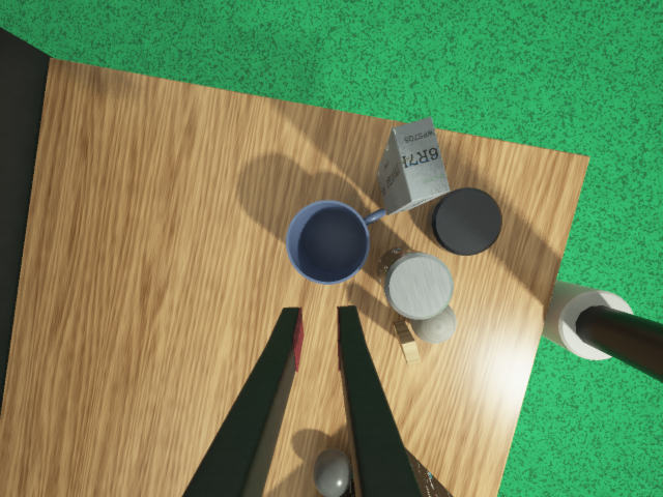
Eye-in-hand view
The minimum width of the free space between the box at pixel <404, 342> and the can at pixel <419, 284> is 0.035 metres.
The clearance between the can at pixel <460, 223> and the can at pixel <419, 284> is 0.025 metres.
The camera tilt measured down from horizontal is 84°.
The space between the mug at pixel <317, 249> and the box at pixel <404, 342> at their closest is 0.094 metres.
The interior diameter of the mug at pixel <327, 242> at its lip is 0.087 metres.
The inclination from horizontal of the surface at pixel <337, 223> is 0°.
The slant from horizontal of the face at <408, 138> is 0°.
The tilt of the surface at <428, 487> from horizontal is 90°.
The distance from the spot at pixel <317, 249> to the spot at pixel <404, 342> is 0.167 metres.
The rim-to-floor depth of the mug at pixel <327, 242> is 0.087 metres.
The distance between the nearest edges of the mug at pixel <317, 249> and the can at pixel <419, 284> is 0.022 metres.
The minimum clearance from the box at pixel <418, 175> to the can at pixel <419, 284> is 0.045 metres.
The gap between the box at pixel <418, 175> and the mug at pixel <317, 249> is 0.006 metres.
